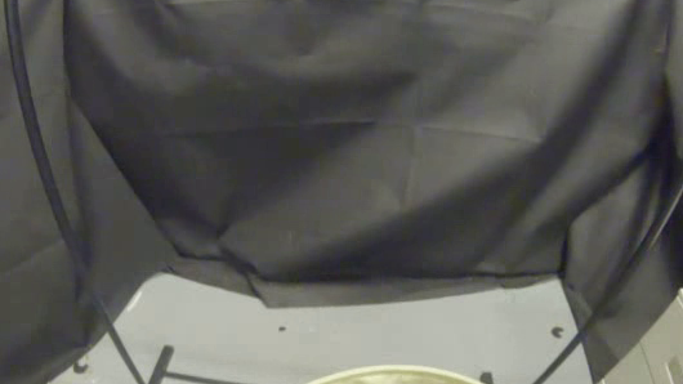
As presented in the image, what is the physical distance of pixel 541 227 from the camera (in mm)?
1150

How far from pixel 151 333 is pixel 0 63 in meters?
0.918

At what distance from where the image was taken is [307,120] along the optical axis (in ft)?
3.165

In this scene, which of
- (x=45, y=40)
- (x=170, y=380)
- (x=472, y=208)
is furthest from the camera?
(x=472, y=208)

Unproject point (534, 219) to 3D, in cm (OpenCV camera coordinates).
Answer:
(57.7, 7.9, 113.3)

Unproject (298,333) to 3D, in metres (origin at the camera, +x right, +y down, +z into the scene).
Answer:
(-0.113, 0.434, 1.053)

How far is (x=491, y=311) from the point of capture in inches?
45.17

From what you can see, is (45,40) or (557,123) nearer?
(45,40)

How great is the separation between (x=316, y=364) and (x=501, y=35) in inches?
41.89

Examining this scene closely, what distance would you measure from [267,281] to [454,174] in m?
0.626

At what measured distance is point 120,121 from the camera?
0.925 meters

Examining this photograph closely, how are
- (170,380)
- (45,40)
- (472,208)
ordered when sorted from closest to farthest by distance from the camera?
1. (45,40)
2. (170,380)
3. (472,208)

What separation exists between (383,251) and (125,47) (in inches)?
36.15

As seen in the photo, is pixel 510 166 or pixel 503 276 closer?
pixel 510 166

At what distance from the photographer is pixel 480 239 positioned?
1.161 m

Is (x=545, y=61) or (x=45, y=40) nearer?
(x=45, y=40)

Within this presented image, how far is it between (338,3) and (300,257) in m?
0.758

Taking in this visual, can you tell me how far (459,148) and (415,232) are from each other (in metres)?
0.287

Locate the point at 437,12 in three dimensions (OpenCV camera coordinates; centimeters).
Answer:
(23.8, -49.3, 88.8)

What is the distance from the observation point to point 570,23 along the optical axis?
2.877 ft

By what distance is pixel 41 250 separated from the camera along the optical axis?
82.1cm

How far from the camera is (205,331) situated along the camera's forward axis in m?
1.030

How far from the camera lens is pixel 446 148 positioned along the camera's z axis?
101.6 centimetres
